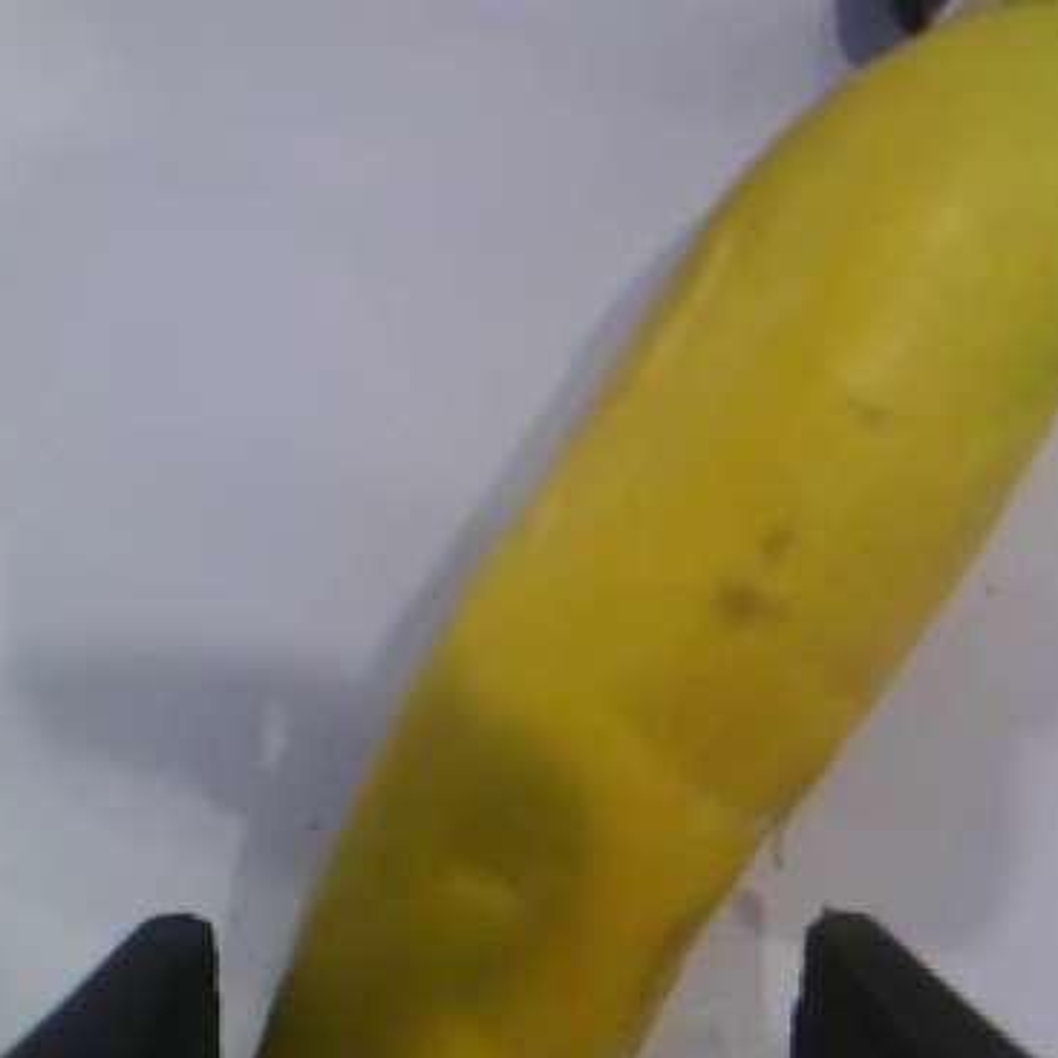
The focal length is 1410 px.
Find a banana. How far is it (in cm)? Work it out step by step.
Location: (820, 419)
Edges: (472, 586), (820, 772)
Span in the image = √((820 - 472)² + (772 - 586)²) = 395 px
Physical span ≈ 3.1 cm
Distance from the camera = focal length · physical span / span in the image = 1410 · 3.1 / 395 = 11.1 cm
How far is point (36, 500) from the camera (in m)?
0.159
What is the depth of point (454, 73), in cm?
14.1
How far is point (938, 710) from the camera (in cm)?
13.4
